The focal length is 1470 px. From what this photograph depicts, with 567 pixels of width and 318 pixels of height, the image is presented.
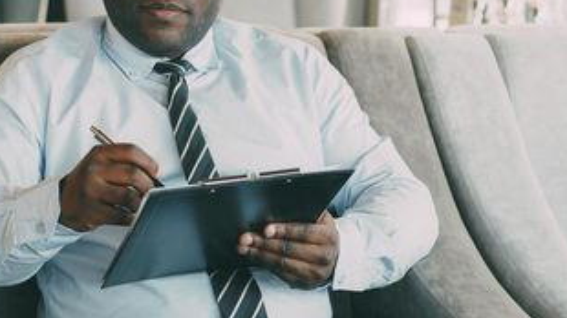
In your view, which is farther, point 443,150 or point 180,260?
point 443,150

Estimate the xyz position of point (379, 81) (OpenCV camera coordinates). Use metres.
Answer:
(0.15, -0.12, 2.32)

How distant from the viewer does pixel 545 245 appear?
7.21 feet

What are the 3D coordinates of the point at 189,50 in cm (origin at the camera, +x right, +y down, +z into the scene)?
(-14, -16, 213)

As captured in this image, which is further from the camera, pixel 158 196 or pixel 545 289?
pixel 545 289

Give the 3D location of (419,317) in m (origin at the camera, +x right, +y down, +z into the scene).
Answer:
(0.19, 0.22, 2.12)

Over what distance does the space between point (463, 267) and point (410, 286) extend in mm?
80

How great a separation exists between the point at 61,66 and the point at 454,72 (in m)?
0.65

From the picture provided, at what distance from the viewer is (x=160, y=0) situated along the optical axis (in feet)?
6.81

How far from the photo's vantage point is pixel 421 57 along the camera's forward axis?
7.71ft

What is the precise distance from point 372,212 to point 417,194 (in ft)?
0.32

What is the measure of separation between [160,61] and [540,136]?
0.68 metres

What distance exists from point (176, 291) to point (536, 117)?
0.76m

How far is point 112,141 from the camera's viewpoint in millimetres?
1888

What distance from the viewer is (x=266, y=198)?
179 centimetres

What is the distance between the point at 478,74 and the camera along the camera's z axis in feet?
7.74

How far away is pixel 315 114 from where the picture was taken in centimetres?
218

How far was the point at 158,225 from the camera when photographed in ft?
5.68

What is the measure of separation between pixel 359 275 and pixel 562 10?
2658mm

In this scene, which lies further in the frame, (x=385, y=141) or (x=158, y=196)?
(x=385, y=141)

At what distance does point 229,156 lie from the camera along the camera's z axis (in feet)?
6.84
